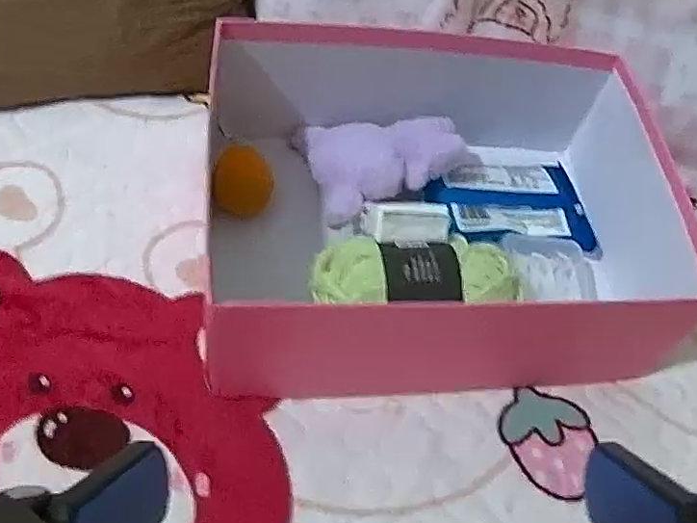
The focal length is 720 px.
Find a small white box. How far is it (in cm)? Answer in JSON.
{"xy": [404, 220], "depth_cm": 40.2}
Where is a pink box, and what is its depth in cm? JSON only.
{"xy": [458, 345], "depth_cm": 37.2}
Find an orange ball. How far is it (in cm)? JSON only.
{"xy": [244, 176], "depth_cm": 45.5}
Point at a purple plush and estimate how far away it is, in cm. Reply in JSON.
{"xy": [383, 151], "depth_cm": 45.3}
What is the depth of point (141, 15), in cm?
45.5
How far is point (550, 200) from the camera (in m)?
0.502
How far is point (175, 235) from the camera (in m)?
0.452
